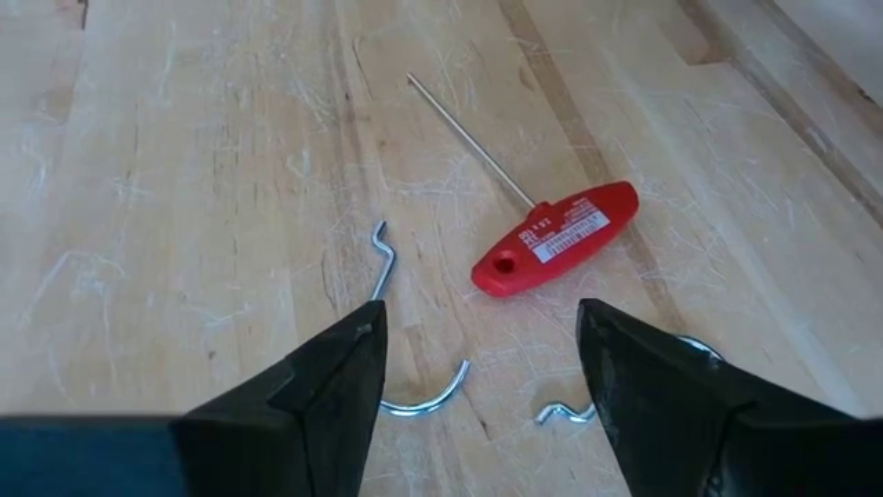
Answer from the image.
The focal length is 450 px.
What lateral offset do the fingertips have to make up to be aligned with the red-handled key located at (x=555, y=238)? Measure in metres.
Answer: right 0.031 metres
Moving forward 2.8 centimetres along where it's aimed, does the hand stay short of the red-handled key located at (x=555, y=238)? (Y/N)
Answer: Y
